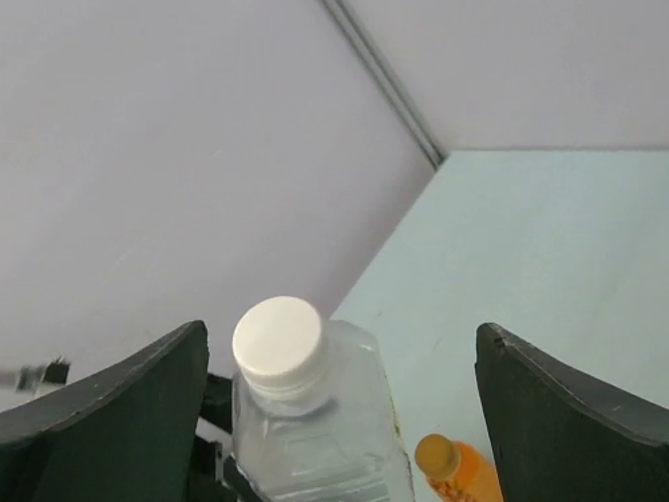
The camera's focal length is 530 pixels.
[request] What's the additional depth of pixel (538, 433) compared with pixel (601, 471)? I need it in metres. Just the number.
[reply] 0.024
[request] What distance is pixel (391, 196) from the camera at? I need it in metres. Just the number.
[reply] 1.043
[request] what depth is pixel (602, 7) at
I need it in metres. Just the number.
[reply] 0.628
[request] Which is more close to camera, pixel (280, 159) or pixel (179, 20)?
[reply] pixel (179, 20)
